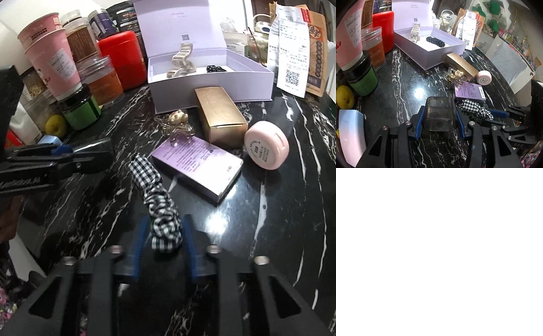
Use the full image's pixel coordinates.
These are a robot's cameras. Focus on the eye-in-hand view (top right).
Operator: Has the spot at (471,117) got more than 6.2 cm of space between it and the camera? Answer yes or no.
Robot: yes
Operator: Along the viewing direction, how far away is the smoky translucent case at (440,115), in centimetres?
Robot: ~9.1 cm
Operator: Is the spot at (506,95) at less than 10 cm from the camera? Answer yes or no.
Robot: no
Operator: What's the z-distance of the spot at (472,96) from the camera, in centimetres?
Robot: ~17.6 cm
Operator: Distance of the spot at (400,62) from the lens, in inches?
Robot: ~8.1 in
